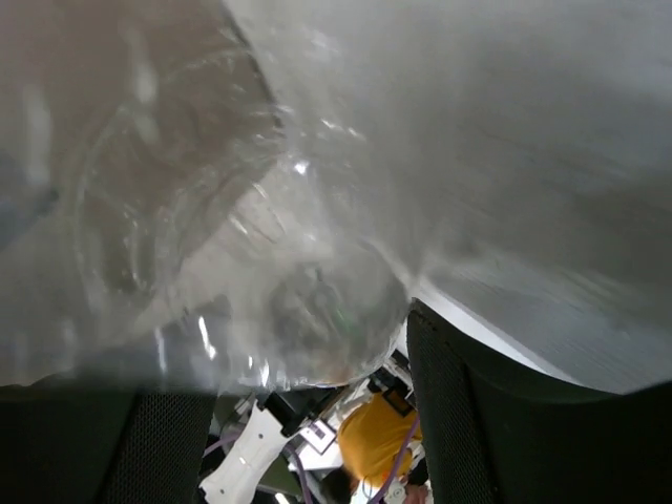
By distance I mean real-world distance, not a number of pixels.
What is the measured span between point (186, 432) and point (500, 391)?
0.079m

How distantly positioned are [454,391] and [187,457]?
70 millimetres

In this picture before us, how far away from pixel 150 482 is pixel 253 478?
52.4 centimetres

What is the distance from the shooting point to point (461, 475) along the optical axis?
82 mm

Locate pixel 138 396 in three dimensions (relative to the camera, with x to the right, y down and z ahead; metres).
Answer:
(-0.039, 0.027, 0.079)

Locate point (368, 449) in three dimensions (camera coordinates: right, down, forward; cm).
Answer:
(16.7, 101.0, 215.8)

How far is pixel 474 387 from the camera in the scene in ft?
0.248

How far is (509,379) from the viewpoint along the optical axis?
0.247ft

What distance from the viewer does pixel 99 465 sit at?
0.222 feet

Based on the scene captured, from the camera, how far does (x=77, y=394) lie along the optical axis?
0.207ft

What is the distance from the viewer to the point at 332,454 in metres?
2.561

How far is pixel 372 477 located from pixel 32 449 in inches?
88.87

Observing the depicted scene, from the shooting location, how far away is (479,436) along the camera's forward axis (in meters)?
0.072

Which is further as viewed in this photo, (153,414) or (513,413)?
(153,414)

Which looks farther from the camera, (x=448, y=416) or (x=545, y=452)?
(x=448, y=416)

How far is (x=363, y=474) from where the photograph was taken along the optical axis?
2061mm

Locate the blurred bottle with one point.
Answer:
[263, 263]

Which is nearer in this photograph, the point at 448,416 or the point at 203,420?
the point at 448,416
